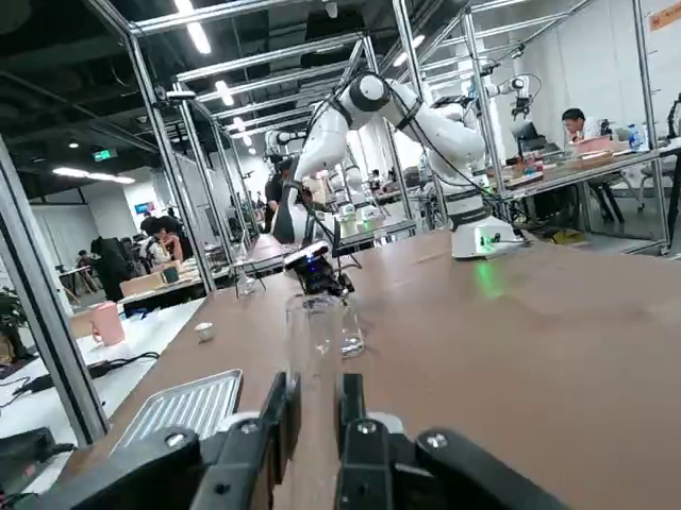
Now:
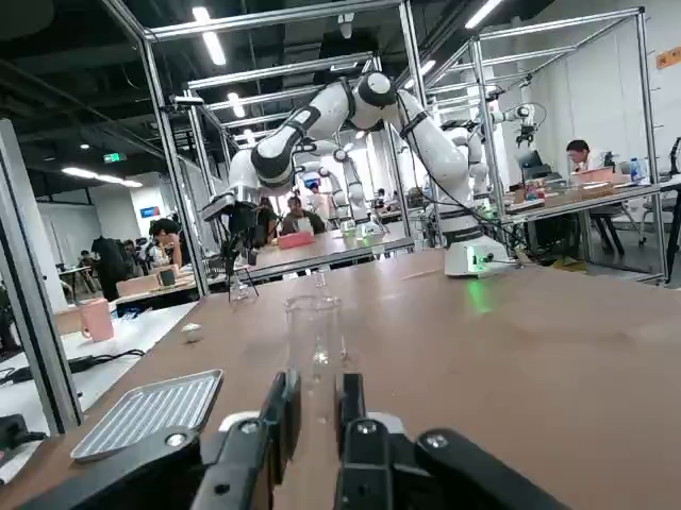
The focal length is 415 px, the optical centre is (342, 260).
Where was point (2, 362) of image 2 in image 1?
[17, 371]
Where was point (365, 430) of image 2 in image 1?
on the gripper
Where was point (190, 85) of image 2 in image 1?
[179, 78]
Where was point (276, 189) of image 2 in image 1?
moved
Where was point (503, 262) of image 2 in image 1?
[511, 242]
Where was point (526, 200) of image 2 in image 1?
[524, 174]
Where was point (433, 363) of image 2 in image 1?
[453, 352]
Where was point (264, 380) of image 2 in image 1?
hidden
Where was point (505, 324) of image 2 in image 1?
[520, 307]
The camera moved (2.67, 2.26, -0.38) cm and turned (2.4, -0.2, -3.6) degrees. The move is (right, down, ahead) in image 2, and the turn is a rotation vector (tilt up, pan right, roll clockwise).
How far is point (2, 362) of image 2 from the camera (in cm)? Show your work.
In image 1: (17, 371)
Lens distortion: small
With the camera's turn undone = (17, 371) rotated by (-2.4, 0.2, 3.6) degrees = (9, 369)
Parallax in x = 9 − 2 = 7 px, too small to triangulate
Estimated depth ≈ 143.6 cm
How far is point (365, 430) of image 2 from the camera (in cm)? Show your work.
In image 1: it moves with the camera, so can't triangulate
Estimated depth ≈ 10.7 cm
